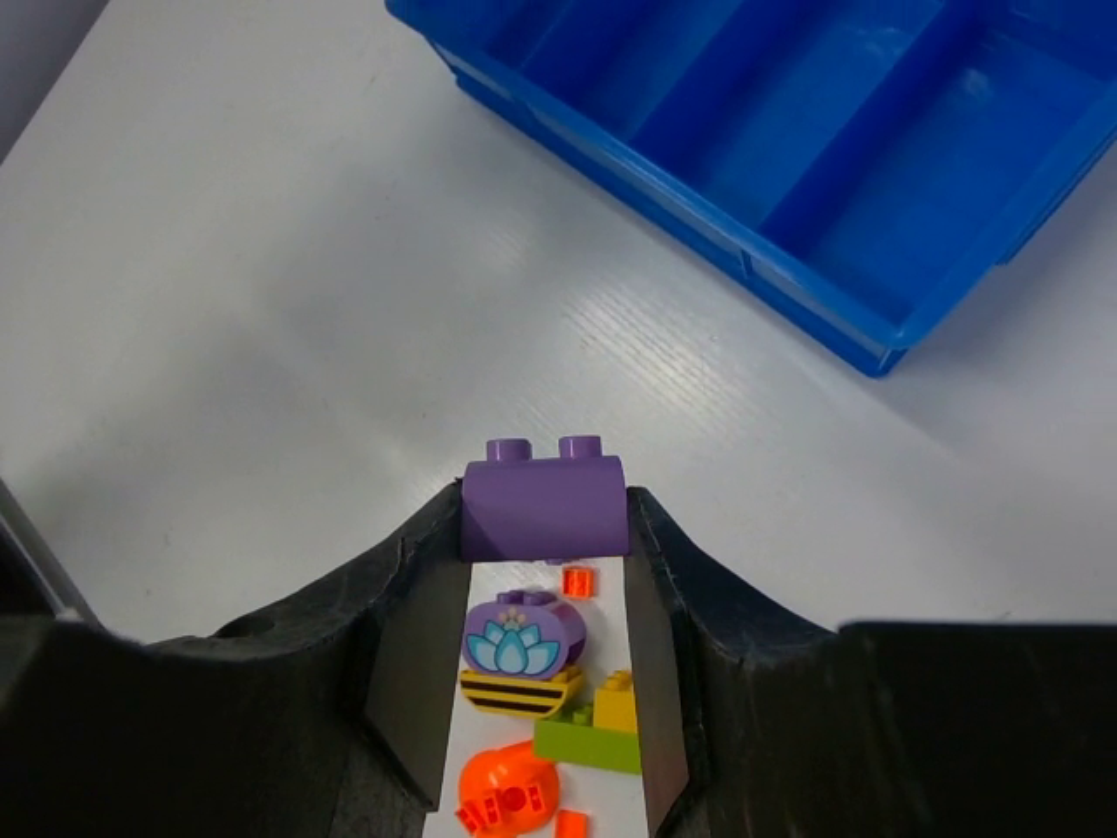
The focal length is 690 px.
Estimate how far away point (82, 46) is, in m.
0.60
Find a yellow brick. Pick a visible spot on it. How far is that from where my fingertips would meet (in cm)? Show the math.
Where the fingertips would meet: pixel (548, 500), depth ≈ 14.9 cm
Yellow brick: pixel (615, 702), depth ≈ 34.3 cm
Forward = object depth − fingertip depth = 34.3 − 14.9 = 19.4 cm
Right of the fingertips ≈ 2.7 cm
Down from the fingertips ≈ 12.6 cm
Distance = √(forward² + right² + down²) = √(19.4² + 2.7² + 12.6²) = 23.3 cm
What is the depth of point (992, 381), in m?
0.34
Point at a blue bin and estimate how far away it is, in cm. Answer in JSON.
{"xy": [856, 156], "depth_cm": 35.6}
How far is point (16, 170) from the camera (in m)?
0.60
